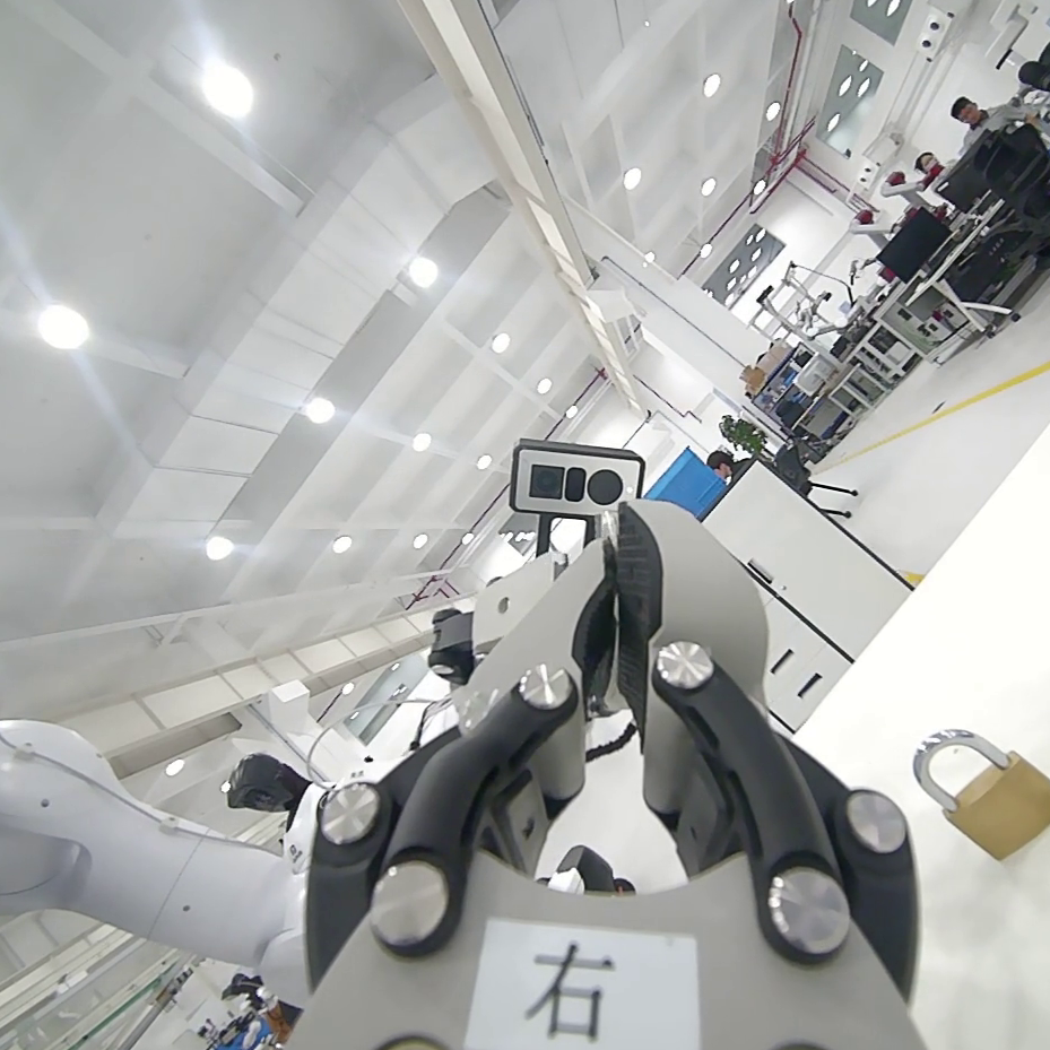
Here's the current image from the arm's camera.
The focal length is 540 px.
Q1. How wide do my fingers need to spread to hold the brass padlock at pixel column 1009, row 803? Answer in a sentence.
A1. The span of the brass padlock at pixel column 1009, row 803 from edge to edge is 4.3 cm.

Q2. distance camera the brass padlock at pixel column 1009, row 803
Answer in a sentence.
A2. From the viewpoint of this photo, the brass padlock at pixel column 1009, row 803 is 23.1 cm away.

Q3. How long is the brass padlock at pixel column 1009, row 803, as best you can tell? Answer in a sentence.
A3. The estimated length of the brass padlock at pixel column 1009, row 803 is 6.2 cm.

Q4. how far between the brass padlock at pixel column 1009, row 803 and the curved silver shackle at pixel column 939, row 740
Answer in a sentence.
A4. The real-world distance between the brass padlock at pixel column 1009, row 803 and the curved silver shackle at pixel column 939, row 740 is approximately 3.7 cm.

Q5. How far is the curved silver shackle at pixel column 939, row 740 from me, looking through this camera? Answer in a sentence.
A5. In camera coordinates, the curved silver shackle at pixel column 939, row 740 has a depth of 24.7 cm.

